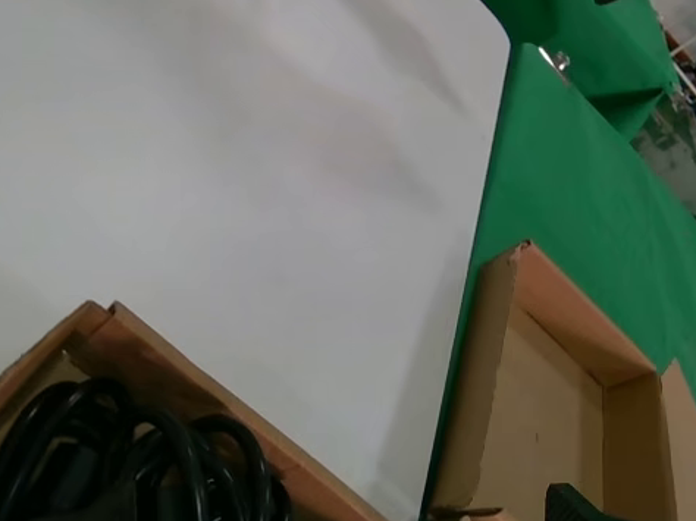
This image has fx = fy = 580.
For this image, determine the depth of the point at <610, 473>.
49.0 cm
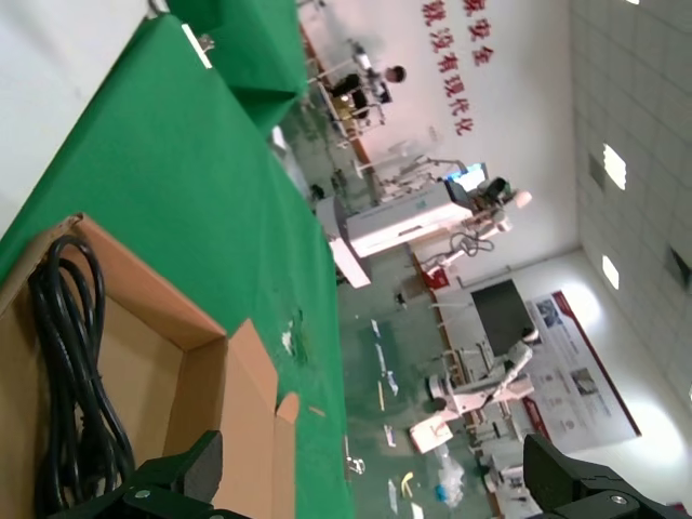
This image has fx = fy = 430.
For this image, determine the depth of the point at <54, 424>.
26.6 cm
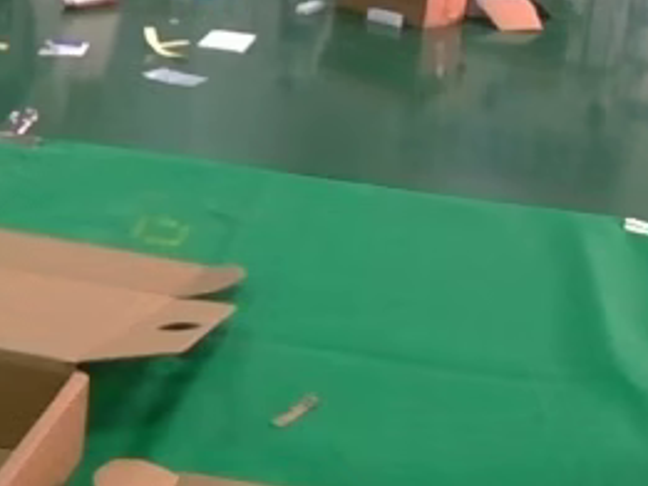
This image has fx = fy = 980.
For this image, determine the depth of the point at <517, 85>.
371.9 cm
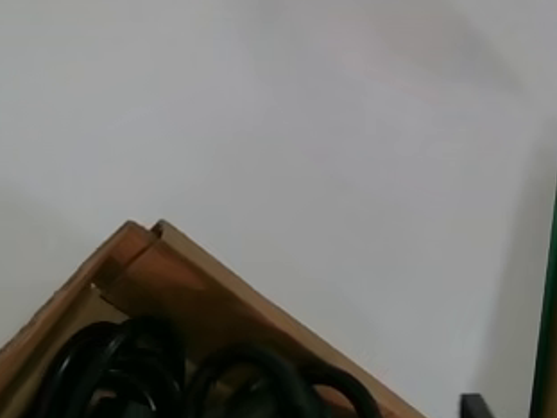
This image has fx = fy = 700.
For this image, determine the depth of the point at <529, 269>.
39.9 cm
